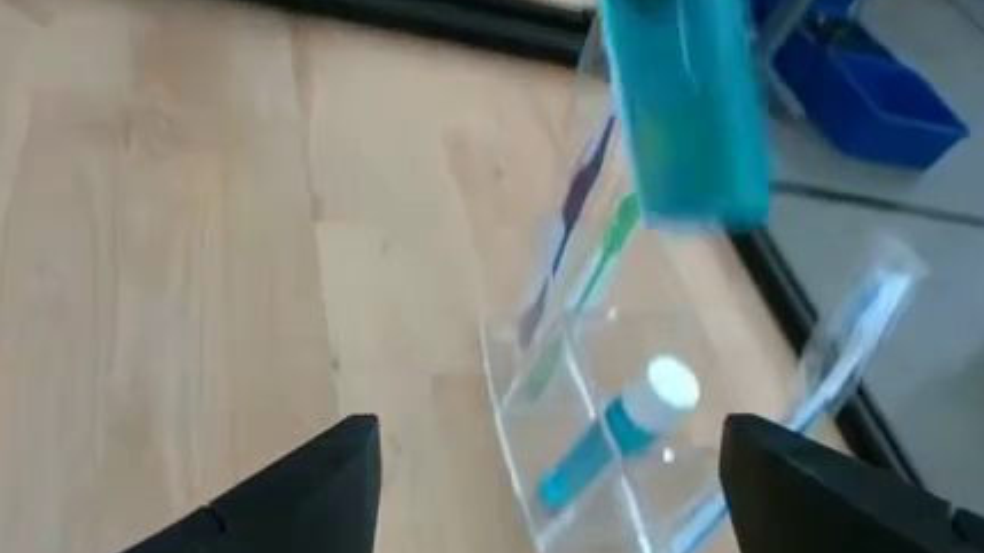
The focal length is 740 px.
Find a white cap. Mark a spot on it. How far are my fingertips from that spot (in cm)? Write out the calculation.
Where the fingertips would meet: pixel (549, 441), depth ≈ 10.9 cm
White cap: pixel (661, 395), depth ≈ 27.2 cm
Ahead = object depth - fingertip depth = 27.2 - 10.9 = 16.3 cm
Right of the fingertips ≈ 5.7 cm
Down from the fingertips ≈ 1.1 cm
Distance = √(ahead² + right² + down²) = √(16.3² + 5.7² + 1.1²) = 17.3 cm
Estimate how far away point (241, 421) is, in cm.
31.0
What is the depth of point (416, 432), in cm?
33.7
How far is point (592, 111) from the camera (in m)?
0.581
